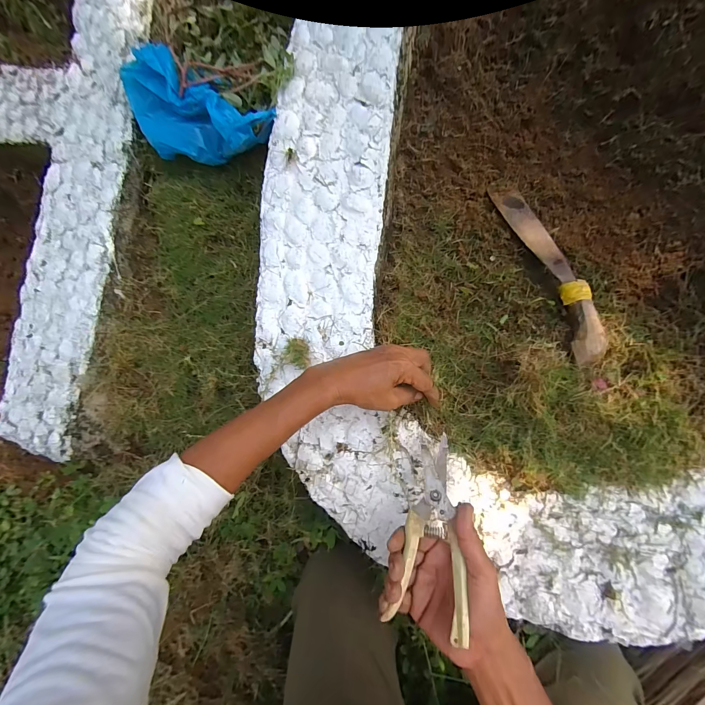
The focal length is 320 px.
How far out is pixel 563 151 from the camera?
551mm

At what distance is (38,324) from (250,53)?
2.001ft

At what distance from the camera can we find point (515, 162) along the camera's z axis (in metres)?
0.554

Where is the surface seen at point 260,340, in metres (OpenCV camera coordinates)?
(-0.126, -0.017, 0.442)

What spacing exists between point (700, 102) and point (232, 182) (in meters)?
0.696

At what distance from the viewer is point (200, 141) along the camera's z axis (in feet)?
1.635

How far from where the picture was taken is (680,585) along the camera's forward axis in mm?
327

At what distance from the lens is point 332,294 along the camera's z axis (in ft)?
1.406

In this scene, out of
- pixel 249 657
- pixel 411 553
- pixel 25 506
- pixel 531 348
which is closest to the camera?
pixel 411 553

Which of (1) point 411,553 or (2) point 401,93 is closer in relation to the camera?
(1) point 411,553

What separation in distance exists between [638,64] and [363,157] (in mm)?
465

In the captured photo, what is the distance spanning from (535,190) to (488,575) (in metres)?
0.547

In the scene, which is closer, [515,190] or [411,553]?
[411,553]

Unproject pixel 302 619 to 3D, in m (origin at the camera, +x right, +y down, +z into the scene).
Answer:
(-0.076, 0.408, 0.494)

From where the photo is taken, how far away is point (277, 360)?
0.430 metres

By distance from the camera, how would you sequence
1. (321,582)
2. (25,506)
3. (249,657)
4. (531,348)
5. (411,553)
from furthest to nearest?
1. (25,506)
2. (249,657)
3. (321,582)
4. (531,348)
5. (411,553)

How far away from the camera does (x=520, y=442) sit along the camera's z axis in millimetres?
371

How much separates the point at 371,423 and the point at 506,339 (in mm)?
219

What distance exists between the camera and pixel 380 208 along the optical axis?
42.5 cm

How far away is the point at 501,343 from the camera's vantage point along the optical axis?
444 millimetres

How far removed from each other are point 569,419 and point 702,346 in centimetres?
19.4

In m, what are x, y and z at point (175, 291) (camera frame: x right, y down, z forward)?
(-0.316, -0.109, 0.577)

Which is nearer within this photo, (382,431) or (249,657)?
(382,431)
